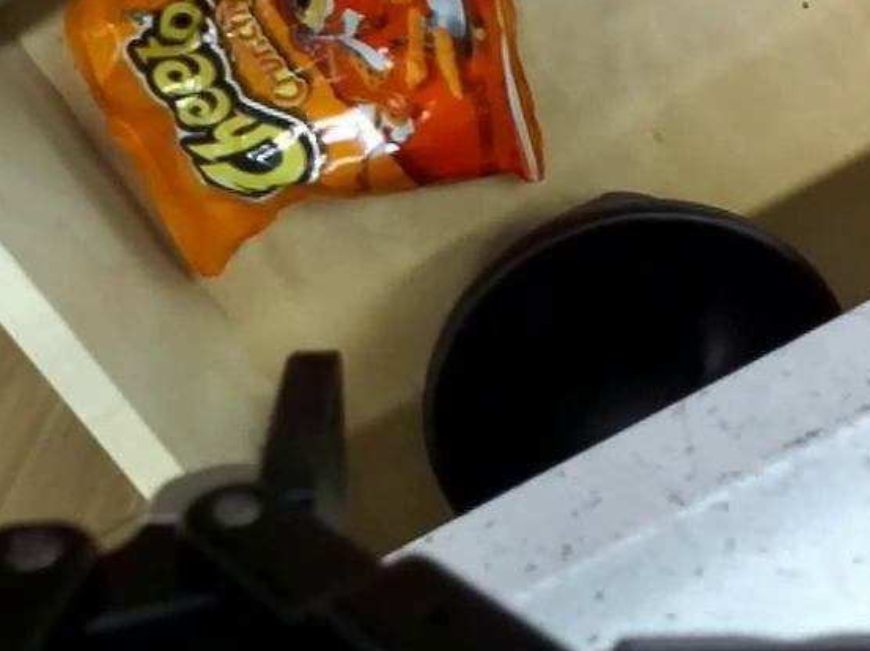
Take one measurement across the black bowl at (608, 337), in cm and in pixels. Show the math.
Actual size ≈ 10.5 cm
Opposite edges: (423, 410), (761, 232)
Size in the image = √((761 - 423)² + (410 - 232)²) = 382 px
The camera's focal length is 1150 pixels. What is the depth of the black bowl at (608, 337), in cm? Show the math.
Distance = focal length × actual size / size in the image = 1150 × 10.5 / 382 = 31.6 cm
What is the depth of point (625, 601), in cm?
23.0
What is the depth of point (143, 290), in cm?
33.6
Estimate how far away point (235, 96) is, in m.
0.309
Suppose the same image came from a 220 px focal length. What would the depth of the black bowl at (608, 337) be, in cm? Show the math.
Distance = focal length × actual size / size in the image = 220 × 10.5 / 382 = 6.0 cm
